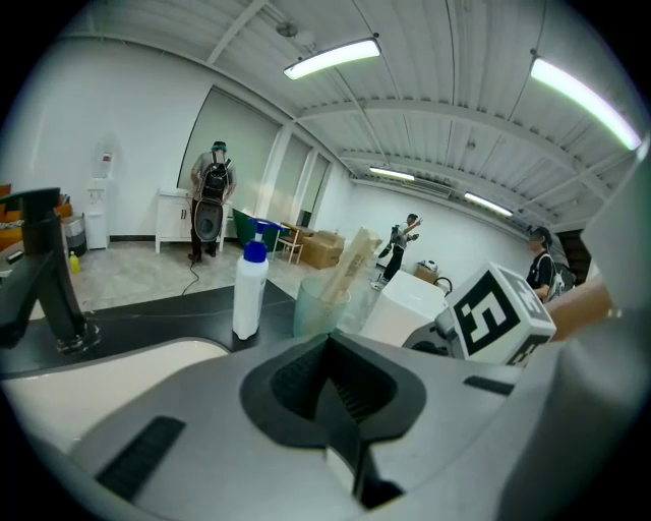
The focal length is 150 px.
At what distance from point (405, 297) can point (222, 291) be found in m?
1.260

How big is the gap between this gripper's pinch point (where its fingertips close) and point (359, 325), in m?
1.642

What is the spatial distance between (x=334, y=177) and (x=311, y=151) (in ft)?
3.623

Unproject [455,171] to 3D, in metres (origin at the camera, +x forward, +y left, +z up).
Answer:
(2.306, -2.635, 1.814)

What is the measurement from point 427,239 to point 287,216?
12.736 feet

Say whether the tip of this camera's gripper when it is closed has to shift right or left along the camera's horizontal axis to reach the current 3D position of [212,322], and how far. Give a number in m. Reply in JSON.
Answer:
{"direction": "left", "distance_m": 0.189}

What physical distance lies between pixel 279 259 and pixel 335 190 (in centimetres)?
303.7

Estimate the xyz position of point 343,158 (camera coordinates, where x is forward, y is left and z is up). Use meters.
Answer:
(3.619, -0.461, 2.717)

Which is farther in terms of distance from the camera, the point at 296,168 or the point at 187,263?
the point at 296,168

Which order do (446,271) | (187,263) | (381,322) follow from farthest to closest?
(446,271), (187,263), (381,322)

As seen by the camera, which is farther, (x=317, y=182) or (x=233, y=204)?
(x=317, y=182)

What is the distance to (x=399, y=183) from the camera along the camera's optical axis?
3.987 meters

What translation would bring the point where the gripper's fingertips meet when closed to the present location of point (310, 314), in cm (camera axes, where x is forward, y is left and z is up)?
(9.1, 2.9, -2.1)

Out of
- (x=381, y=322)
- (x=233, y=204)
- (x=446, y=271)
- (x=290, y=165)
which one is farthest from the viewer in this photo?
(x=446, y=271)

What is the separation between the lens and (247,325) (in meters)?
0.197

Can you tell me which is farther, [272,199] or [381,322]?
[272,199]

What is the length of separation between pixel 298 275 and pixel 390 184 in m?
3.861

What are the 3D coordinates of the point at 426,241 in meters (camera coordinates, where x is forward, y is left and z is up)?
(3.887, -2.868, 0.527)

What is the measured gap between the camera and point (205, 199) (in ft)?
4.158

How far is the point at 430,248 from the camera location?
384.2 centimetres

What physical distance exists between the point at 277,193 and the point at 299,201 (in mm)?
636

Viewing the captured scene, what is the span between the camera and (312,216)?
171.25 inches

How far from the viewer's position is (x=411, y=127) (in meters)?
1.837

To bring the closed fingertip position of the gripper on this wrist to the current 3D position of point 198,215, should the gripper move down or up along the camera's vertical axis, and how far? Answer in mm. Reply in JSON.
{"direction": "up", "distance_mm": 514}

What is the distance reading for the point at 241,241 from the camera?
244.9 cm

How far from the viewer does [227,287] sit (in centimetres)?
29.2

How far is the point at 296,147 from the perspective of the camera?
9.630ft
